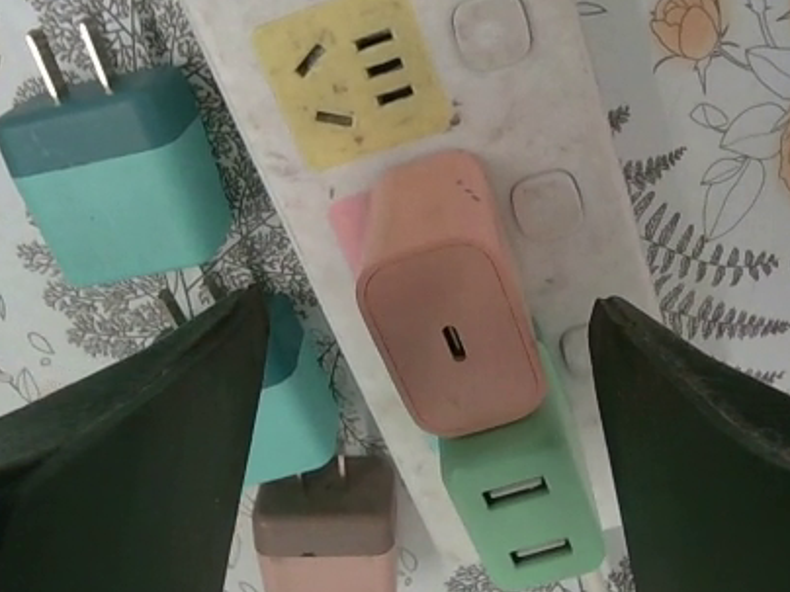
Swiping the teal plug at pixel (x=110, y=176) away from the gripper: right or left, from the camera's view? Left.
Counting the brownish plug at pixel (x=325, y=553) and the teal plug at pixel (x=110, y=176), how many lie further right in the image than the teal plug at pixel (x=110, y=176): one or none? One.
